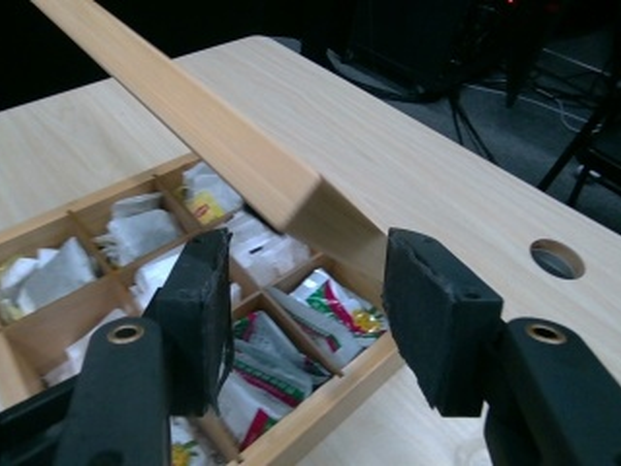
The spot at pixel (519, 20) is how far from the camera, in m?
1.735 metres
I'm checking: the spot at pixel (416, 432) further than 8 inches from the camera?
yes
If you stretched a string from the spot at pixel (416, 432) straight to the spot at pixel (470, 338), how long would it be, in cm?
25.6 centimetres
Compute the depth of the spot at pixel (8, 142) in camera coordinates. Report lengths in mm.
444 millimetres
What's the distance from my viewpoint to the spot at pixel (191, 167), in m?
0.345 metres
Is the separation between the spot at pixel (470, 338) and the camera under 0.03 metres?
no
